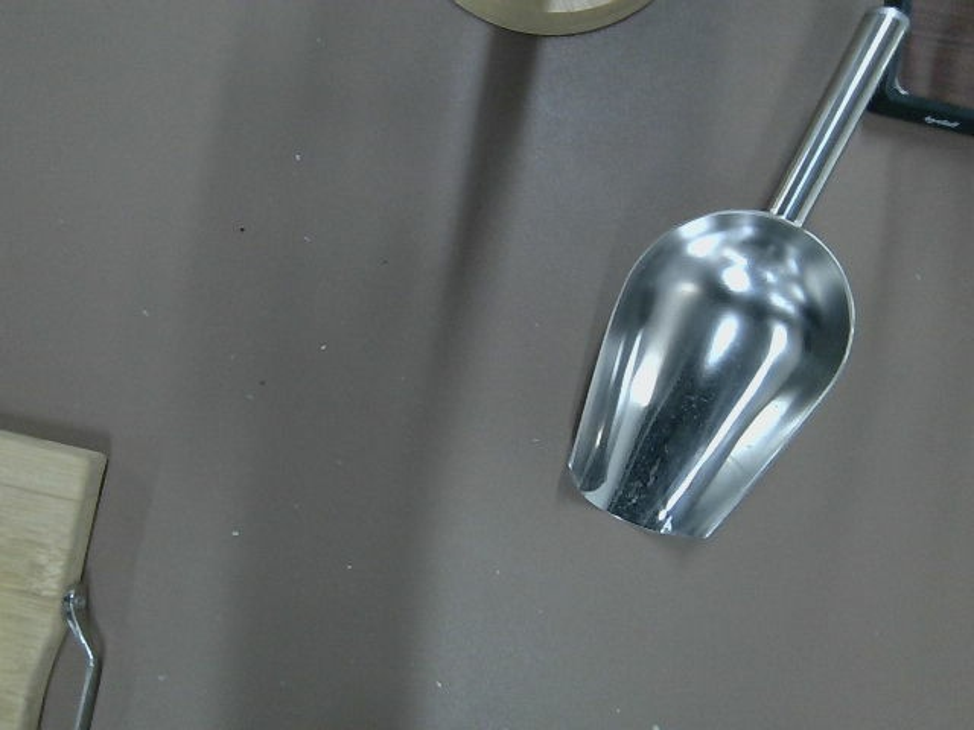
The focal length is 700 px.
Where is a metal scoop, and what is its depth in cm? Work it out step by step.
Pixel: (717, 388)
Opposite edges: (697, 218), (851, 340)
Span in pixels = √((851 - 697)² + (340 - 218)²) = 196 px
True span ≈ 8.1 cm
Depth = focal length × true span / span in pixels = 700 × 8.1 / 196 = 28.9 cm
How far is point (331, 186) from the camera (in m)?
0.337
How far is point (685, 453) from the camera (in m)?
0.306
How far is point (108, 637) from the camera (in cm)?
32.9
